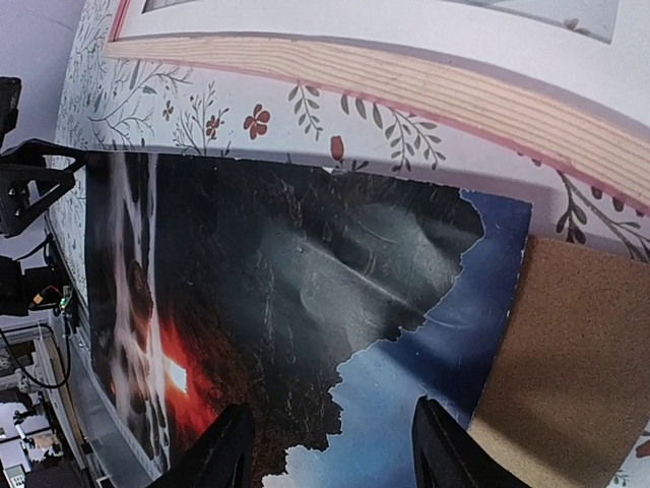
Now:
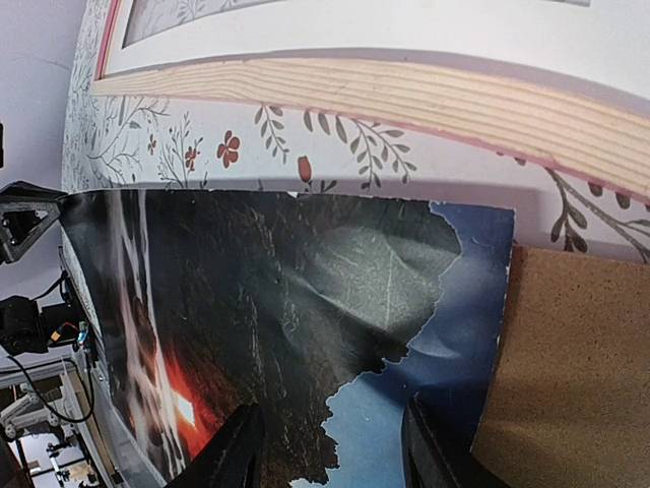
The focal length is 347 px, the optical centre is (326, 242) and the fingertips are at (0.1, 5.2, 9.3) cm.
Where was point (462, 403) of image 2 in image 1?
[470, 370]
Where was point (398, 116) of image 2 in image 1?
[444, 112]
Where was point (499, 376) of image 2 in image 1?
[504, 347]
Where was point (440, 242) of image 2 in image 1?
[465, 225]
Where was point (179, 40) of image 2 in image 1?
[213, 11]
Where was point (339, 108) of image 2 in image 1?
[388, 96]
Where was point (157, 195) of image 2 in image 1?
[173, 160]
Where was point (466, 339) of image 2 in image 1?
[480, 312]
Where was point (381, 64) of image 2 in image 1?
[432, 64]
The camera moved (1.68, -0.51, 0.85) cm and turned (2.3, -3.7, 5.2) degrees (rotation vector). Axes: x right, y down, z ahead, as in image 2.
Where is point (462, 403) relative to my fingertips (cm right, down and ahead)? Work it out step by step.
In image 1: (470, 370)
Lens distortion: large, but it has little effect on this depth
Without the rotation = (470, 370) rotated by (-2.3, 3.7, -5.2) degrees = (512, 375)
Parallax in x = 512 - 462 = 50 px
Pixels from centre = 512 - 326 = 186 px
Depth = (focal length * move right - pixels from centre * move ahead) / parallax = (347 * 1.68 - 186 * 0.85) / 50 = (582.96 - 158.1) / 50 = 424.86 / 50 = 8.5 cm
Right of the camera: about 3.8 cm
Down from the camera: about 4.5 cm
Offset = (right, down, depth) - fingertips = (3.8, 4.5, 8.5) - (0.1, 5.2, 9.3) = (3.7, -0.7, -0.8) cm
Is that point where the fingertips would close? maybe
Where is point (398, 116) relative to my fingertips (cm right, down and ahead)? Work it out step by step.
In image 1: (444, 112)
Lens distortion: too large to triangulate
Depth by eye: about 7.5 cm
Right of the camera: about 1.6 cm
Down from the camera: about -2.9 cm
Offset = (right, down, depth) - fingertips = (1.6, -2.9, 7.5) - (0.1, 5.2, 9.3) = (1.5, -8.1, -1.8) cm
Is that point where the fingertips would close? no
